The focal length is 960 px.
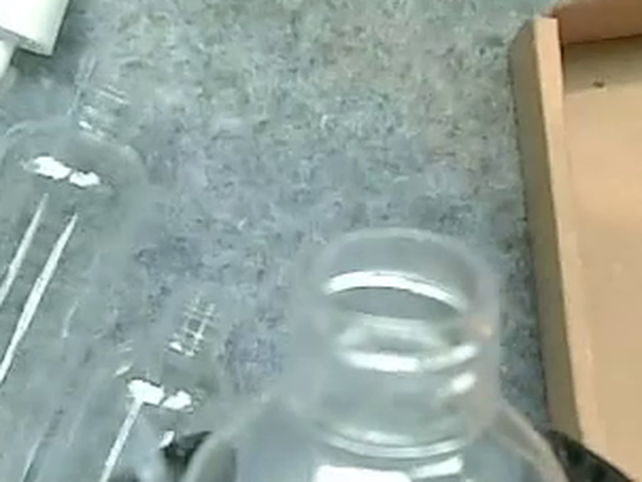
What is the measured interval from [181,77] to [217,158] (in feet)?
0.077

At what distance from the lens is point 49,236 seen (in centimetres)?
26.4

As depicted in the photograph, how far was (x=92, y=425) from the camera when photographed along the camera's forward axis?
0.873 ft

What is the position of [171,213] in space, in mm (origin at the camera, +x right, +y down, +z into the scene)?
(-41, -7, 263)

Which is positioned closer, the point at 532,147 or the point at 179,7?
the point at 532,147

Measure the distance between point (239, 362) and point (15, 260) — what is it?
2.62 inches

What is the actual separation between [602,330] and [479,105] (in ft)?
0.232

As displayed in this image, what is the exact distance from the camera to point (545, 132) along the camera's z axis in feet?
0.718

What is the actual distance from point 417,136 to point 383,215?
2.3 centimetres

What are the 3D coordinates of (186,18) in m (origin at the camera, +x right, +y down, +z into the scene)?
(-0.036, -0.060, 0.261)

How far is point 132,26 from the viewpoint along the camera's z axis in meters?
0.261

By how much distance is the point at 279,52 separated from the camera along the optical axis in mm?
261

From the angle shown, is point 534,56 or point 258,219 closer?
point 534,56

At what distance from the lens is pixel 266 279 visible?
0.264 meters

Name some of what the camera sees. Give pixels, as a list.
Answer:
- clear open-necked bottle (383, 321)

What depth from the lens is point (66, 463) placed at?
267 mm

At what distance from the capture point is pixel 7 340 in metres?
0.265
